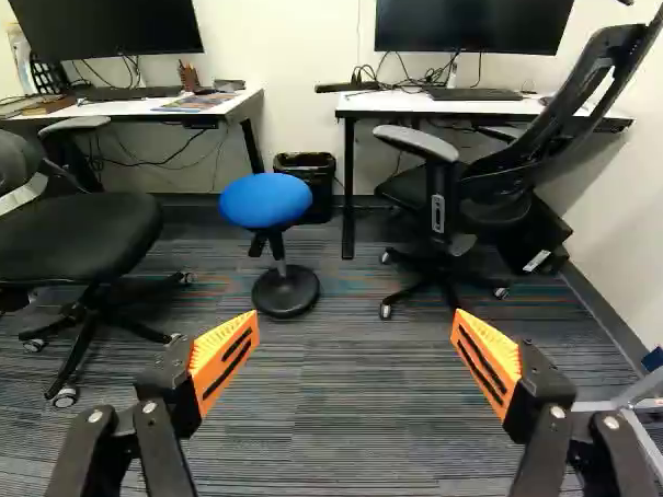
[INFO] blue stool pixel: (x=266, y=201)
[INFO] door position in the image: No door in view
